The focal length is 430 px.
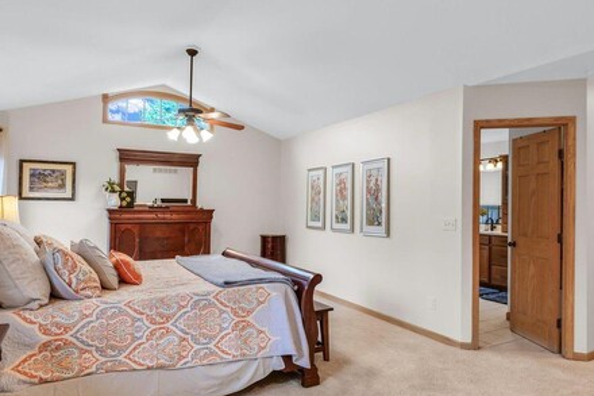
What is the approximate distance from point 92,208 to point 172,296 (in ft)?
13.6

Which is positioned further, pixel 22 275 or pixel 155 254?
pixel 155 254

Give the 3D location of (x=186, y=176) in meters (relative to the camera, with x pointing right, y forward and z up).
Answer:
(-1.66, 6.68, 0.33)

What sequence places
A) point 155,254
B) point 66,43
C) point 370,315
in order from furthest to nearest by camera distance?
point 155,254
point 370,315
point 66,43

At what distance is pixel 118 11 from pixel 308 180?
373 centimetres

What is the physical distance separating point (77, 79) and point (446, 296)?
4.50 m

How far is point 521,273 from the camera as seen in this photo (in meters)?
4.06

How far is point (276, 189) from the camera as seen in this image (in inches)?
288

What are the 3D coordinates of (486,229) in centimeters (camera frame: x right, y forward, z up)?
(324, 712, -53)

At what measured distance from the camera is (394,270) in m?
4.57

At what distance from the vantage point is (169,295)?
264 centimetres

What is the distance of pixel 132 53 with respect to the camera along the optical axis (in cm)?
433

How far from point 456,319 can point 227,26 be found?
331 cm

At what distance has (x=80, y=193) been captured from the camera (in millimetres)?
6128

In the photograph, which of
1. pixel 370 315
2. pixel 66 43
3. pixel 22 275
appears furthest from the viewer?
pixel 370 315

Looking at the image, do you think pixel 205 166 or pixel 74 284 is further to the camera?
pixel 205 166

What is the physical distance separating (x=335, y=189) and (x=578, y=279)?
303 centimetres

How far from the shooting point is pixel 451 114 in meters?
3.89

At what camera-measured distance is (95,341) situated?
93.1 inches

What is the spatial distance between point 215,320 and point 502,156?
5.88m

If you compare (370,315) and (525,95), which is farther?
(370,315)

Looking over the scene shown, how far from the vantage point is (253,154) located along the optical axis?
715 centimetres

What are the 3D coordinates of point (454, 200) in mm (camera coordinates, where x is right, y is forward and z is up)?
(1435, 3823, -25)
